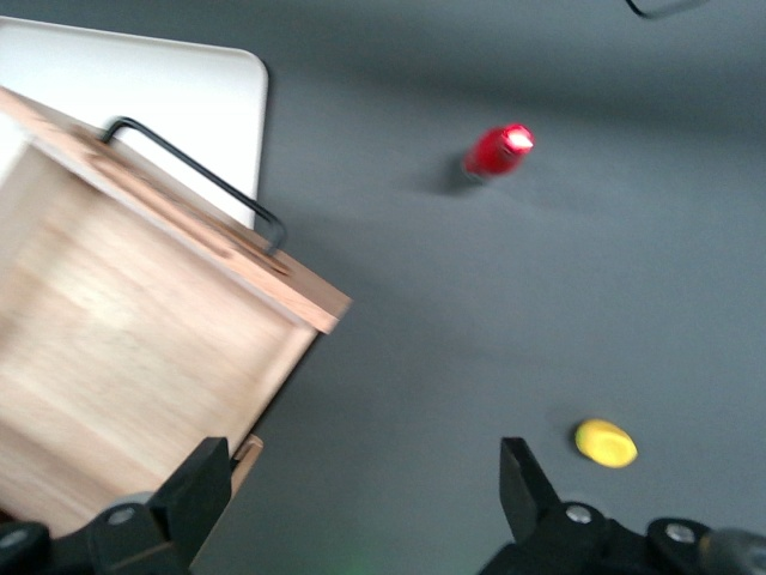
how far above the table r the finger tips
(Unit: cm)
49.9 cm.
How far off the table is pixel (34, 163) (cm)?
24.7 cm.
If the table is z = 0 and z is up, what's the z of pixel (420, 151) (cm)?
0.0 cm.
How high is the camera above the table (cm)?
64.6 cm.
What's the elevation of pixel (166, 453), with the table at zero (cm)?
21.4 cm.
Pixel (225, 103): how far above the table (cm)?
0.0 cm.
